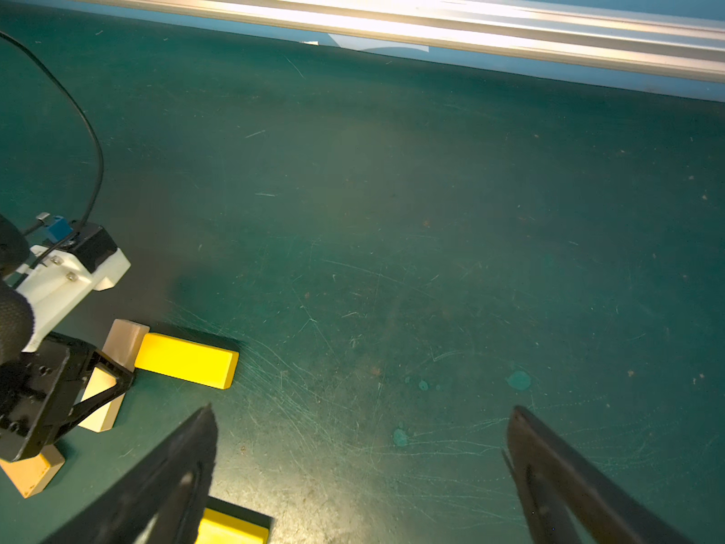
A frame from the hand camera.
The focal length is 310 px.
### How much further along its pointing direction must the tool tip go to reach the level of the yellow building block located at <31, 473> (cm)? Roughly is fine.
10 centimetres or so.

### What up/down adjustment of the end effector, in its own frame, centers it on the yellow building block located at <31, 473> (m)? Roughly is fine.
Shift 0.19 metres down.

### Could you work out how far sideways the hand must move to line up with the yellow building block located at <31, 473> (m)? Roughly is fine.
0.29 metres to the left, more or less.

